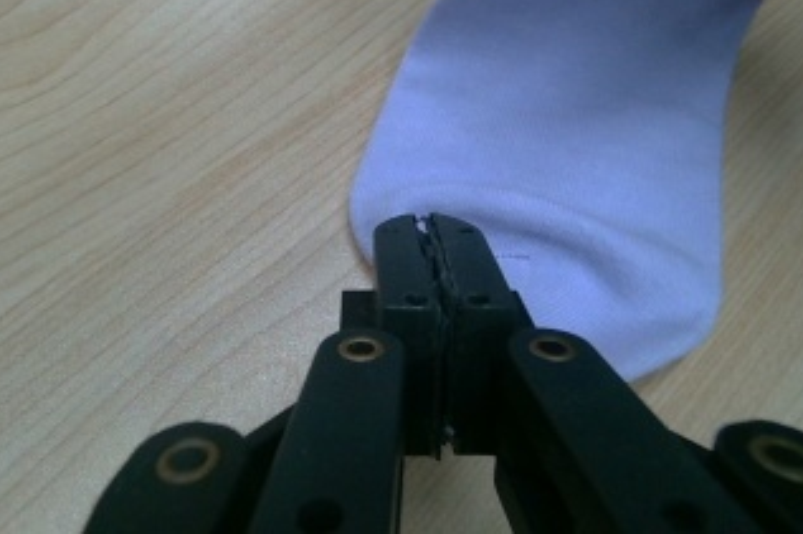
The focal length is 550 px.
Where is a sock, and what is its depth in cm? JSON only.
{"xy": [548, 132], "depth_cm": 12.3}
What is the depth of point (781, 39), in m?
0.16
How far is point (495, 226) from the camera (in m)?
0.10
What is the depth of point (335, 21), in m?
0.15
